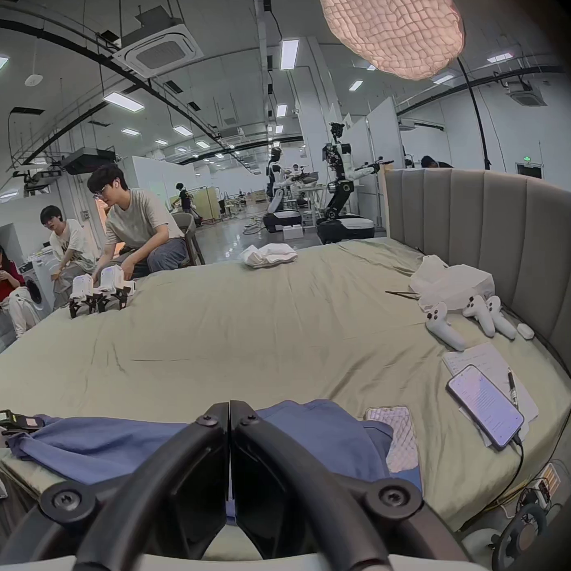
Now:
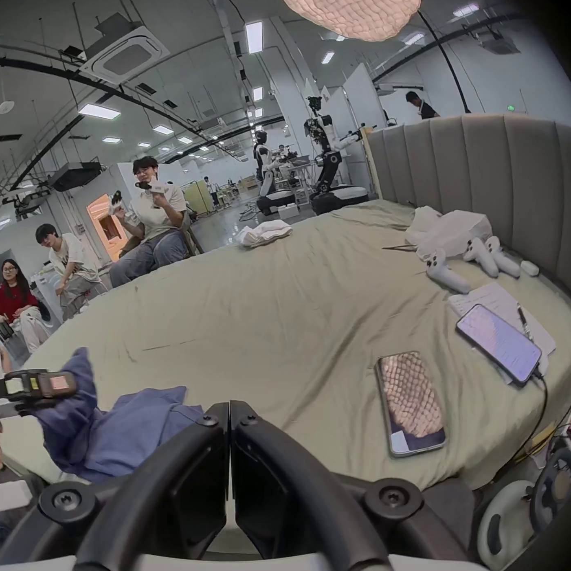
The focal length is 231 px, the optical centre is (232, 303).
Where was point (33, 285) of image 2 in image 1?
[29, 265]
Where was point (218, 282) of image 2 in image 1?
[217, 300]
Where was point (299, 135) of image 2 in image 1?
[316, 157]
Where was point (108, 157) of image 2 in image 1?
[125, 149]
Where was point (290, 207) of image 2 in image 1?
[296, 228]
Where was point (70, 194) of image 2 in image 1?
[81, 179]
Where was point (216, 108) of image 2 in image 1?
[238, 118]
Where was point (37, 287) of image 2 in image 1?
[33, 268]
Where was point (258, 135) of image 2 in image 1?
[274, 151]
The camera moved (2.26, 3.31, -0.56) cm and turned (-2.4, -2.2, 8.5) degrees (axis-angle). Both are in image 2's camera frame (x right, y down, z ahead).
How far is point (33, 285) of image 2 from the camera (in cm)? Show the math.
In image 1: (29, 265)
Lens distortion: too large to triangulate
Depth by eye ≈ 211.8 cm
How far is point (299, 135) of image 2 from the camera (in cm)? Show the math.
In image 1: (316, 157)
Lens distortion: too large to triangulate
Depth by eye ≈ 447.7 cm
